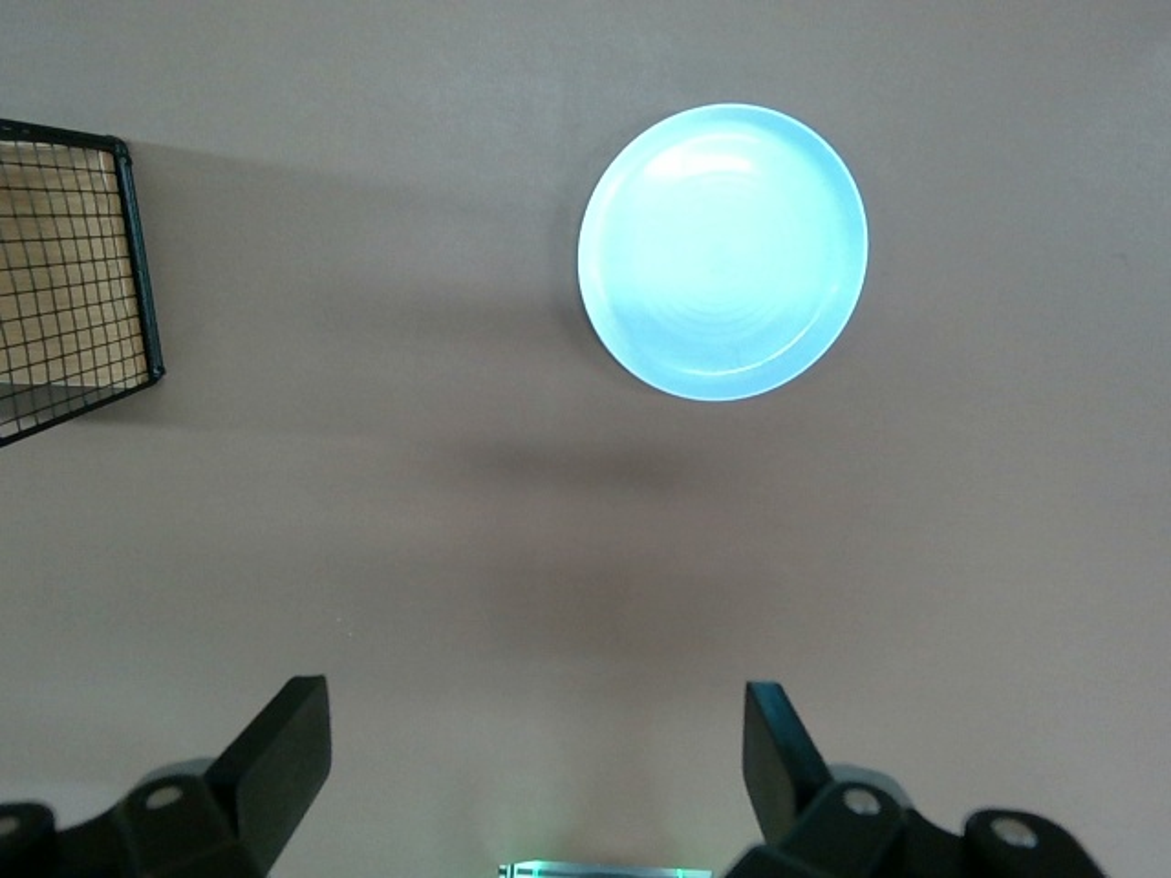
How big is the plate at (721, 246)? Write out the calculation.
Physical span: about 18.7 cm
Edges: (722, 105), (722, 399)
Apparent span = 399 - 105 = 294 px
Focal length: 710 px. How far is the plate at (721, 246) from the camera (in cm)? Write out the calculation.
Distance from the camera = focal length * physical span / apparent span = 710 * 18.7 / 294 = 45.2 cm
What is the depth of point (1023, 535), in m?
0.54
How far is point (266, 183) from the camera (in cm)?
45.3
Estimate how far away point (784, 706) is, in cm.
13.4
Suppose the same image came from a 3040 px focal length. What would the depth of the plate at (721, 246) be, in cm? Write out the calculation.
Distance from the camera = focal length * physical span / apparent span = 3040 * 18.7 / 294 = 193.4 cm
